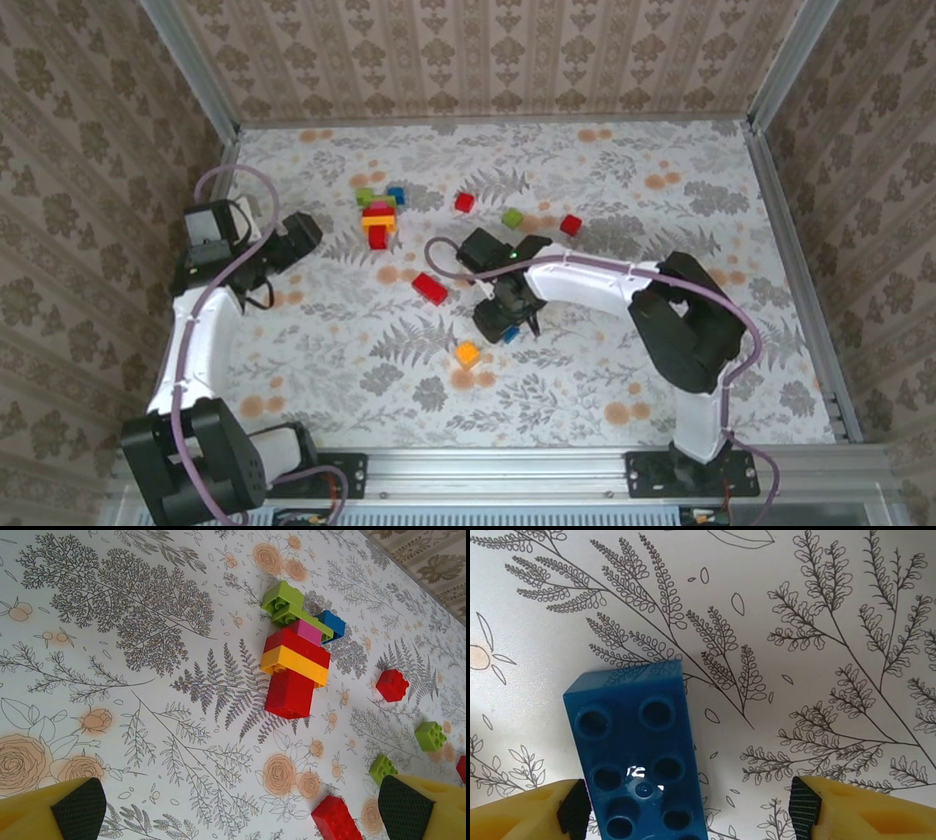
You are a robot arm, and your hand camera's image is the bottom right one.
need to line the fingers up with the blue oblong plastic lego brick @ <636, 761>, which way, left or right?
Left, judging by the image.
